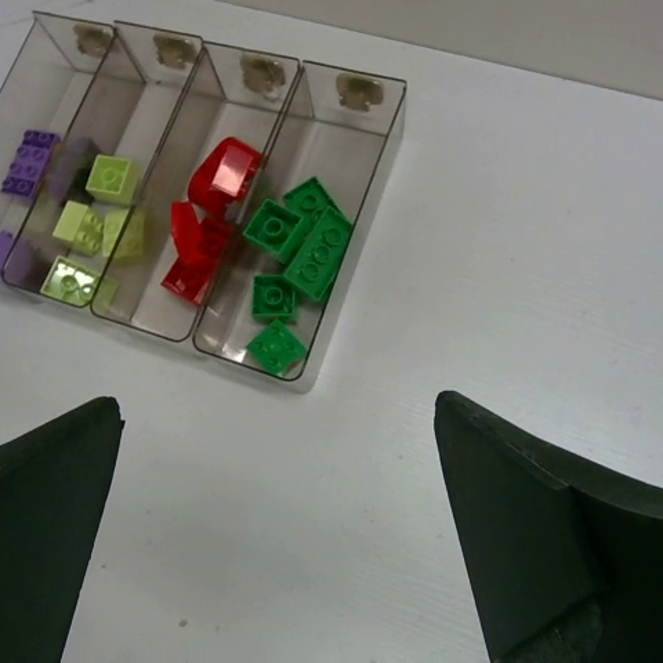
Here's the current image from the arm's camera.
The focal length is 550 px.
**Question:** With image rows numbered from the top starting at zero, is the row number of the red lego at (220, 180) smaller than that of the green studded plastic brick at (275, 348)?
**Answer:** yes

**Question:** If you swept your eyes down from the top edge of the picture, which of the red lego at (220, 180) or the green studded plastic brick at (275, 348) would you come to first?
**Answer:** the red lego

